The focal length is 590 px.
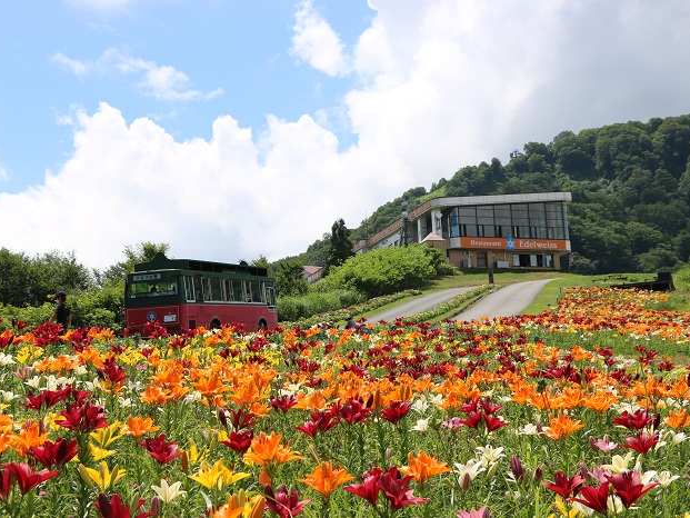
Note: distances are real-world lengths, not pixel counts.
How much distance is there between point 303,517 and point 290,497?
734mm

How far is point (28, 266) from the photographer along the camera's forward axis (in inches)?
1774

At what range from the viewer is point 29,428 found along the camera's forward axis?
209cm

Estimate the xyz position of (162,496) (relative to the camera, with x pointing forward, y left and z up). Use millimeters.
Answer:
(1860, 571, -744)

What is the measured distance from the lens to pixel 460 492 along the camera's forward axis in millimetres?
2520

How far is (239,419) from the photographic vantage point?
2.60m

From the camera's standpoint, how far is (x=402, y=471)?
206cm

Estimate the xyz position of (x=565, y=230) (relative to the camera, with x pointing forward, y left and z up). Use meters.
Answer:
(74.55, -27.48, 3.53)

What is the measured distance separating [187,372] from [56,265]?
49.3 m

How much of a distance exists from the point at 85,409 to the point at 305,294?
48.1m

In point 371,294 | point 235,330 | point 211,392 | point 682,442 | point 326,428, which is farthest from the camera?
point 371,294

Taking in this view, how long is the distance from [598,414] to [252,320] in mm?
19706

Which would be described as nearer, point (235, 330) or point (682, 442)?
point (682, 442)

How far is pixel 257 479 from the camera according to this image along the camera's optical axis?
269 cm

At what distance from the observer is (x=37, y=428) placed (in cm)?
204

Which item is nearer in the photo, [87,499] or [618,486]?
[618,486]

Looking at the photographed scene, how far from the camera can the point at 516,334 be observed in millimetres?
12280

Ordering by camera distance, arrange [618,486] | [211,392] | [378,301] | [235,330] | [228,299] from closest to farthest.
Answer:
[618,486], [211,392], [235,330], [228,299], [378,301]

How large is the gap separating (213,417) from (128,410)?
0.68 m

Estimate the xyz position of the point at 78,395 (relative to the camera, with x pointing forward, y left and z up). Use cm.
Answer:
(305, 137, -70)

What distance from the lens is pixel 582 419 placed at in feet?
13.2

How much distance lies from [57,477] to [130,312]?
18.3 metres

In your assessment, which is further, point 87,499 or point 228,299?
point 228,299
